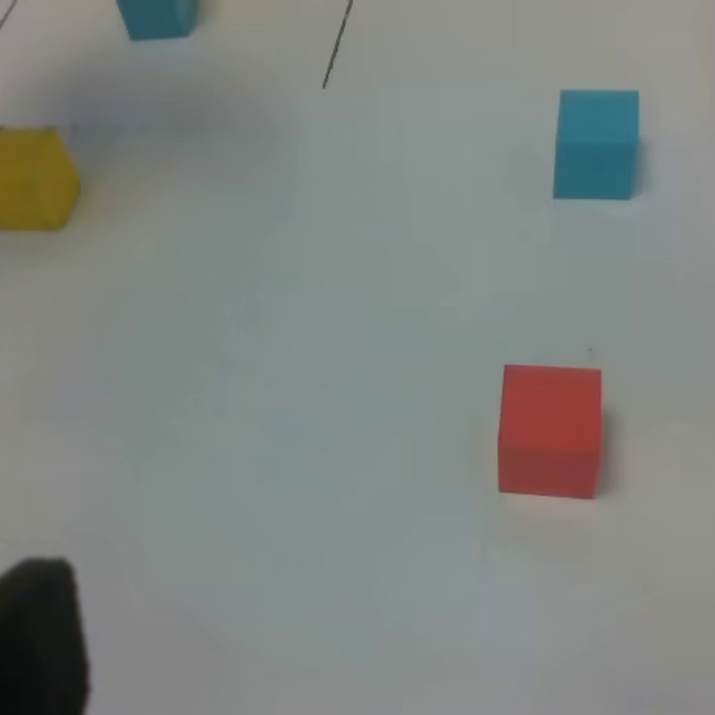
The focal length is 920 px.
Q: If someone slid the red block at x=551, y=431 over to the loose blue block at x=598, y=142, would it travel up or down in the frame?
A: Up.
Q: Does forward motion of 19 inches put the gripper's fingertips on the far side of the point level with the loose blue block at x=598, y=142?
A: Yes.
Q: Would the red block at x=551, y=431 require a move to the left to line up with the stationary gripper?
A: Yes.
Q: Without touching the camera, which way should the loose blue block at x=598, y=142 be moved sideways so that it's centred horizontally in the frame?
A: Left.
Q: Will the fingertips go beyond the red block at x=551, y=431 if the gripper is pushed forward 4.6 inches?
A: No.
